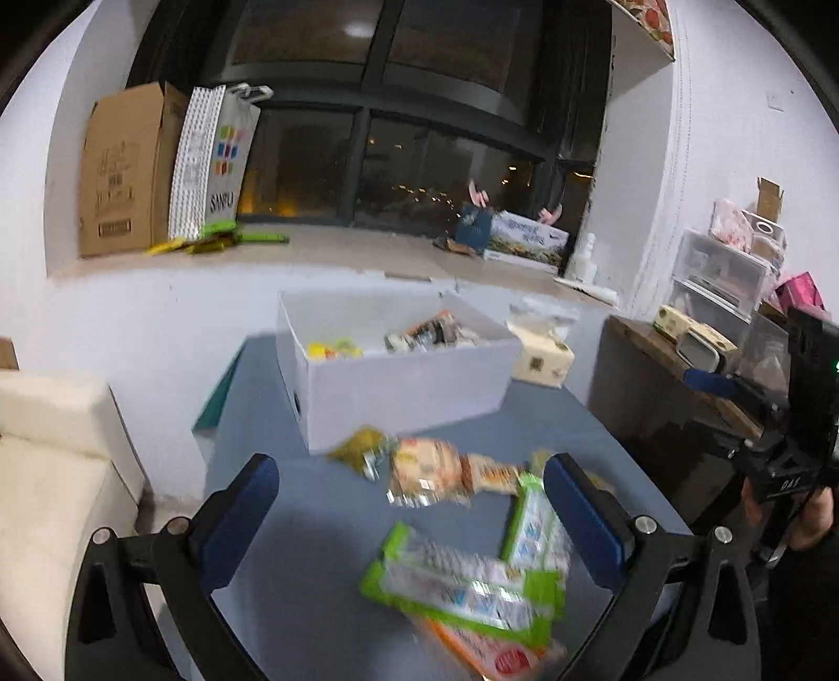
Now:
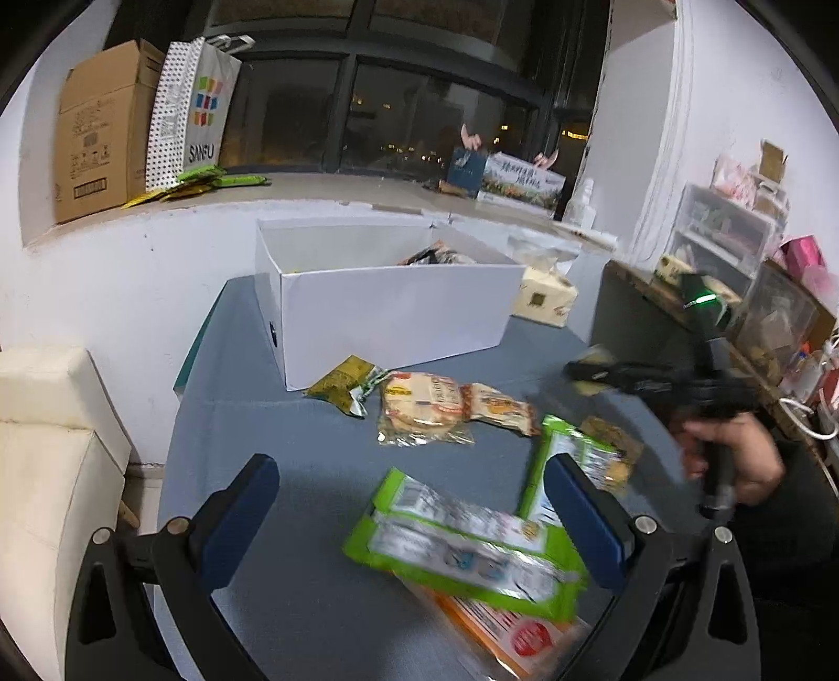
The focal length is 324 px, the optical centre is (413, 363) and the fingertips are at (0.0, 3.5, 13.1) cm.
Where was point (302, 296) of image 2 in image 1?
[326, 381]
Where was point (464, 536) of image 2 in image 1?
[457, 577]
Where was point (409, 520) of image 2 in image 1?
[413, 564]
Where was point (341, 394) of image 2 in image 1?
[356, 459]
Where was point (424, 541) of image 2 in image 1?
[425, 582]
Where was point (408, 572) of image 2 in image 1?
[411, 606]
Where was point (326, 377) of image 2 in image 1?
[344, 443]
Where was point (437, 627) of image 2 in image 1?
[433, 652]
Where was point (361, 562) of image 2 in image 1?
[374, 599]
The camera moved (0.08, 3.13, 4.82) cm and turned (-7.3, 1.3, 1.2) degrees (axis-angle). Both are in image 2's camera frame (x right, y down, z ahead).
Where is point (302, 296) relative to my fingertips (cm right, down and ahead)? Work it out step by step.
Match in image 1: (326, 381)
Lens distortion: too large to triangulate
Estimated depth ~ 23.9 cm
Right of the camera ~ -8.7 cm
Down from the camera ~ -5.3 cm
Offset = (right, down, depth) - fingertips = (-8.7, -5.3, 23.9) - (0.0, 3.5, 13.1) = (-8.7, -8.8, 10.8) cm
Between the fingers? no
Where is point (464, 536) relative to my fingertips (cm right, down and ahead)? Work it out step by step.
Match in image 1: (457, 577)
Lens distortion: too large to triangulate
Estimated depth ~ 17.7 cm
Right of the camera ~ 3.1 cm
Down from the camera ~ 10.6 cm
Offset = (right, down, depth) - fingertips = (3.1, 10.6, 17.7) - (0.0, 3.5, 13.1) = (3.1, 7.1, 4.6) cm
Between the fingers? no
